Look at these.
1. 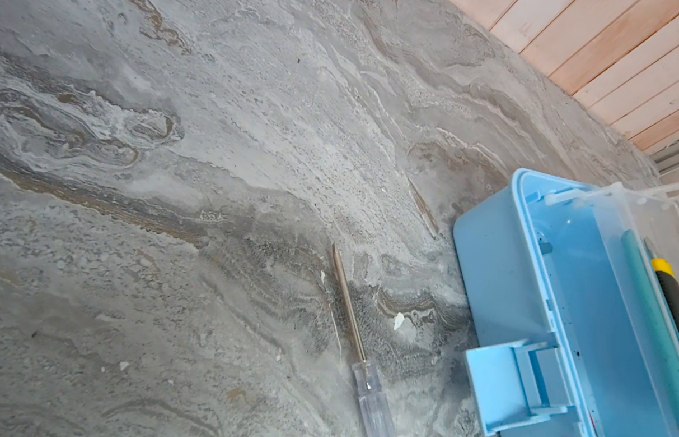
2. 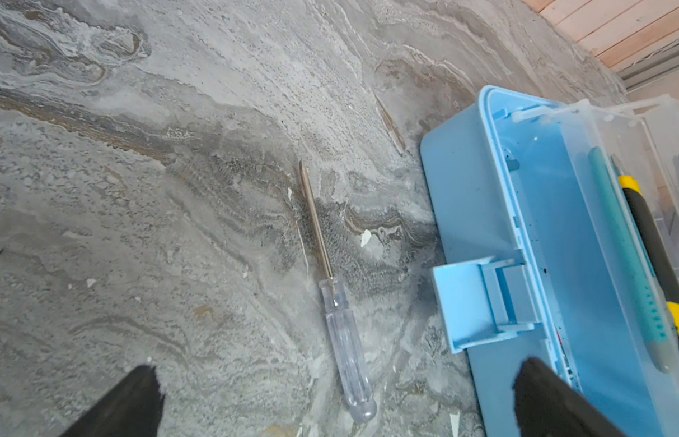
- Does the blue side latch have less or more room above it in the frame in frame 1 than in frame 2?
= more
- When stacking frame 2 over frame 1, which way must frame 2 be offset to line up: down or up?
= down
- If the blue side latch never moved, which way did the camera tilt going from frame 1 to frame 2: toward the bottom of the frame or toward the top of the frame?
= toward the bottom of the frame
